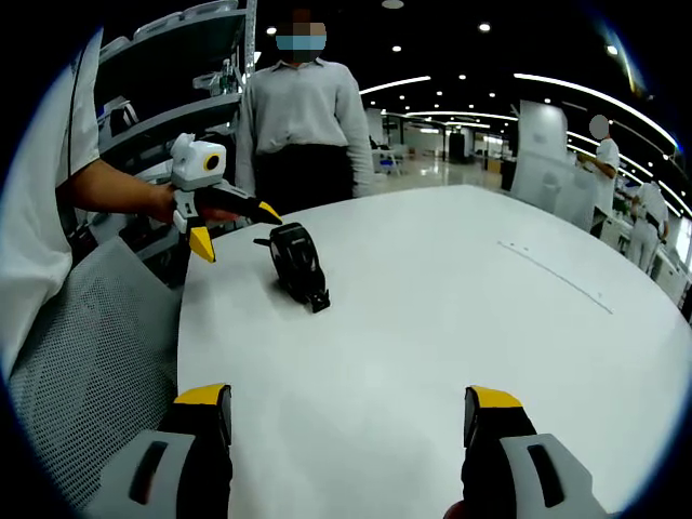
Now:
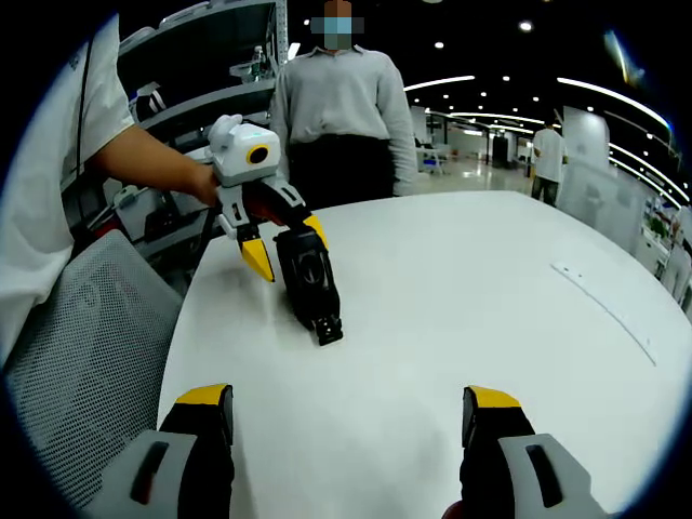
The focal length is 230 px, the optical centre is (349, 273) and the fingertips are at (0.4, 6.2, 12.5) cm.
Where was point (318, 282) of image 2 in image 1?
[308, 263]
